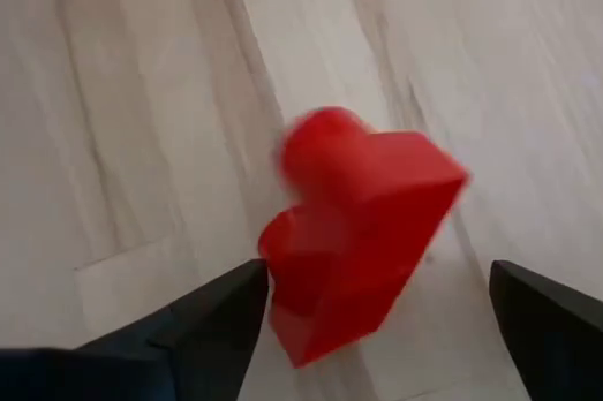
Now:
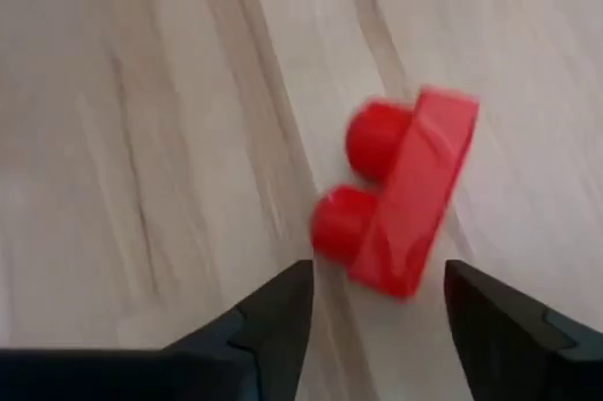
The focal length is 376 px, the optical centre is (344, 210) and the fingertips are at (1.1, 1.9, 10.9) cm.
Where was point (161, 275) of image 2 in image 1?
[122, 220]
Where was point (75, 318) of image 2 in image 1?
[31, 275]
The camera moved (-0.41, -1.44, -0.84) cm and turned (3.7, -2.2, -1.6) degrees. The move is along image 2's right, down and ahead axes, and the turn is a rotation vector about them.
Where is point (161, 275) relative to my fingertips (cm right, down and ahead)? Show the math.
Same point in image 1: (122, 220)
Lens distortion: small
Corrected for the turn = (122, 220) rotated by (-3.7, 2.2, 1.6) degrees = (140, 238)
Disparity in y = 238 - 275 = -37 px
Pixels from centre = 238 - 210 = 28 px
Depth = (focal length × move down - pixels from centre × move ahead) / disparity = (376 × (-1.44) - 28 × (-0.84)) / (-37) = (-541.44 - (-23.52)) / (-37) = -517.92 / (-37) = 14.0 cm
Right of the camera = (x - centre x) × depth / focal length = (161 - 344) × 14.0 / 376 = -6.8 cm
Down from the camera = (y - centre y) × depth / focal length = (275 - 210) × 14.0 / 376 = 2.4 cm
Offset = (right, down, depth) - fingertips = (-6.8, 2.4, 14.0) - (1.1, 1.9, 10.9) = (-7.9, 0.5, 3.1) cm
Is that point where the fingertips would close? no
